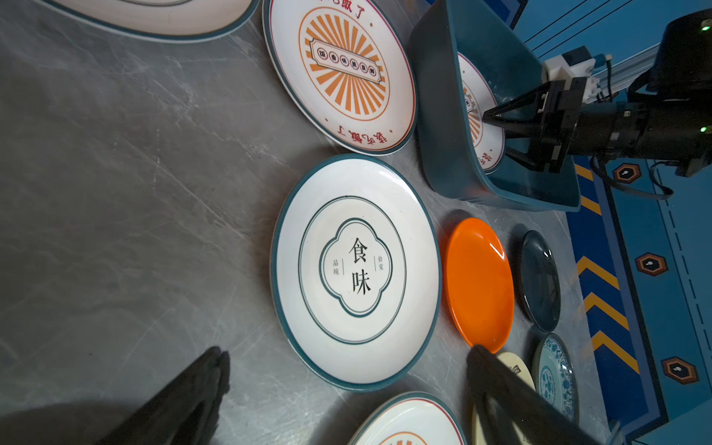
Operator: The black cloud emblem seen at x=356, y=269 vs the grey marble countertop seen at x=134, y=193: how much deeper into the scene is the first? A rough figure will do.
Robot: Compared with the grey marble countertop seen at x=134, y=193, the black cloud emblem seen at x=356, y=269 is farther from the lens by 8 cm.
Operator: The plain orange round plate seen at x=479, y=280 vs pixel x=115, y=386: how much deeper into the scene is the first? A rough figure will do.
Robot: Compared with pixel x=115, y=386, the plain orange round plate seen at x=479, y=280 is farther from the lens by 20 cm.
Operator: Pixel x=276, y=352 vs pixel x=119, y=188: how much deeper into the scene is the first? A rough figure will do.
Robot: Compared with pixel x=119, y=188, pixel x=276, y=352 is farther from the lens by 3 cm.
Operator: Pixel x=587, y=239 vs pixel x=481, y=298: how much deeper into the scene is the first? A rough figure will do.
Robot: Compared with pixel x=481, y=298, pixel x=587, y=239 is farther from the lens by 30 cm.
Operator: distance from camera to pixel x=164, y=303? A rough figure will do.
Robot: From the lens, pixel x=164, y=303 is about 14 cm away.
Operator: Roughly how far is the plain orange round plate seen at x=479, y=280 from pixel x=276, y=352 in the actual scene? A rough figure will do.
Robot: The direct distance between the plain orange round plate seen at x=479, y=280 and pixel x=276, y=352 works out to 27 cm.
